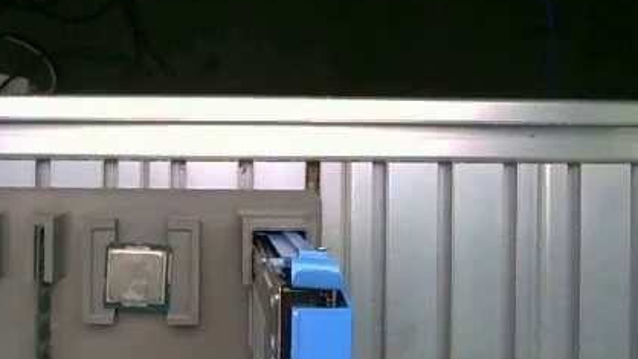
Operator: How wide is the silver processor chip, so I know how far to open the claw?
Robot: 34 millimeters
